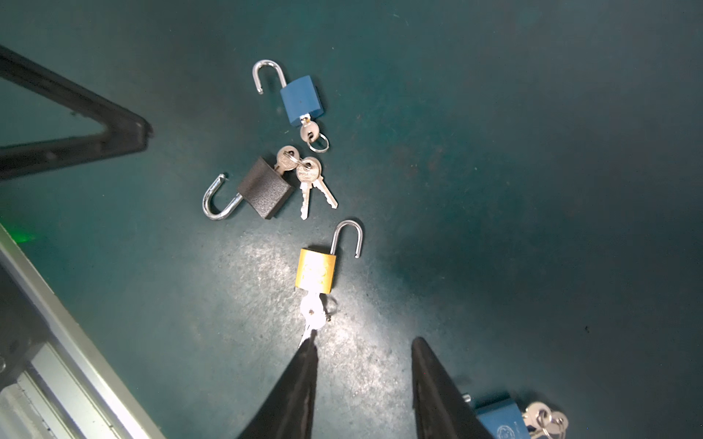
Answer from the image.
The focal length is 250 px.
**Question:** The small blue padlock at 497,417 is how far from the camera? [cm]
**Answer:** ~14.8 centimeters

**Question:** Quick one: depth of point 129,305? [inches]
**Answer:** ~7.4 inches

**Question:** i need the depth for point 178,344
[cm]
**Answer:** ~18.3 centimeters

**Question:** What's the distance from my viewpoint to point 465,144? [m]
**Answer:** ~0.167 meters

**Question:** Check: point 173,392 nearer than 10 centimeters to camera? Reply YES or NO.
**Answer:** NO

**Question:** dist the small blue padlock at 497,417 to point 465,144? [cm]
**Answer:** ~15.9 centimeters

